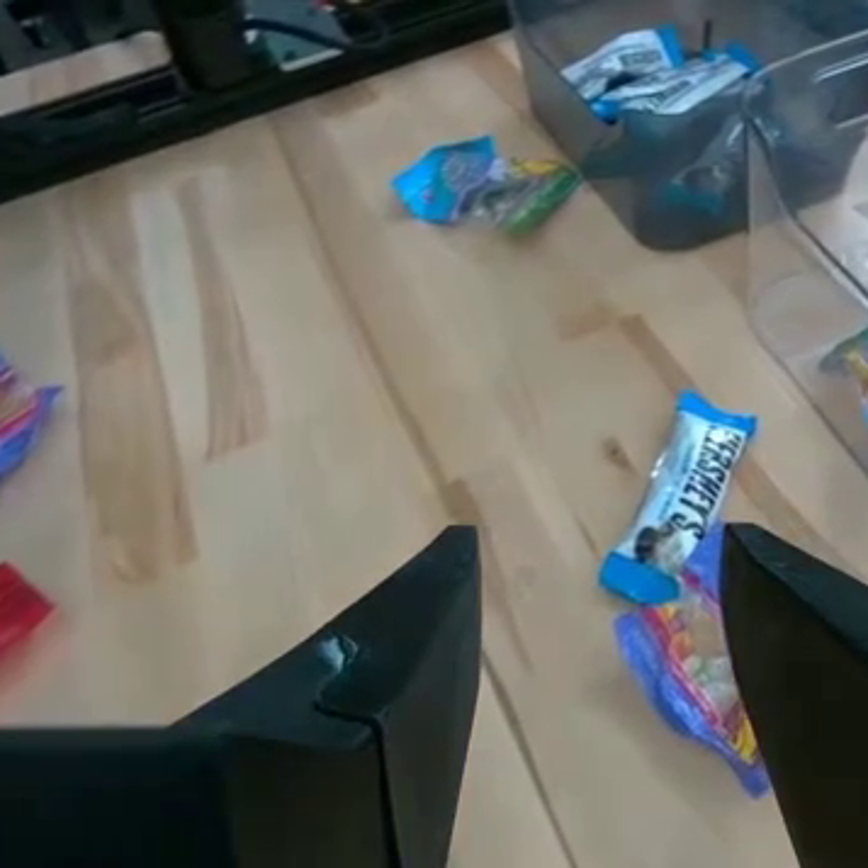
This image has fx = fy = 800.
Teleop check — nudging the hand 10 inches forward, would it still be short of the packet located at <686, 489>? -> no
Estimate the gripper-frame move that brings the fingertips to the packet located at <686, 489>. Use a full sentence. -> Using the gripper's own axes, the move from the fingertips to the packet located at <686, 489> is 1.7 inches to the right, 2.8 inches down and 7.0 inches forward.
